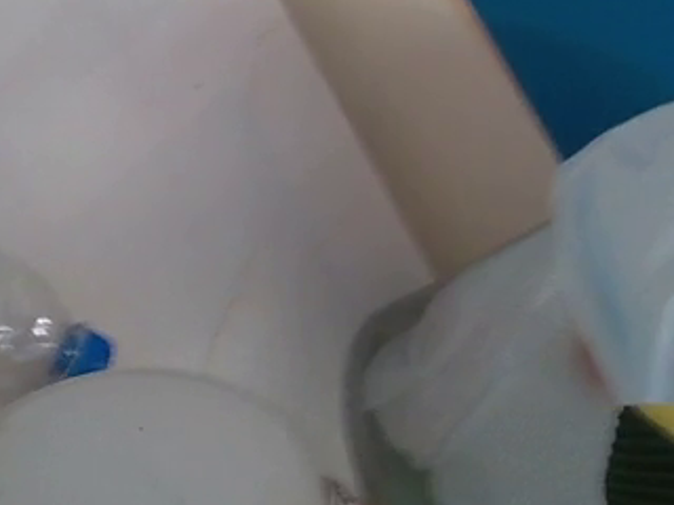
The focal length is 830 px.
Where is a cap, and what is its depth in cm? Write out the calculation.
Pixel: (87, 352)
Opposite edges: (59, 348), (109, 364)
Size in pixels = √((109 − 59)² + (364 − 348)²) = 52 px
Actual size ≈ 2.5 cm
Depth = focal length × actual size / size in pixels = 830 × 2.5 / 52 = 39.9 cm
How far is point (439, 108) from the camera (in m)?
0.71
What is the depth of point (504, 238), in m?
0.70
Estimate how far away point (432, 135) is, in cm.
72.1
